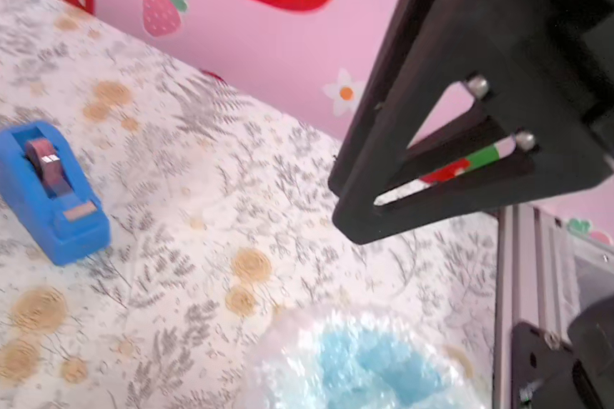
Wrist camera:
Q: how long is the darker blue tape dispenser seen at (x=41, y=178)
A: Maybe 114 mm.
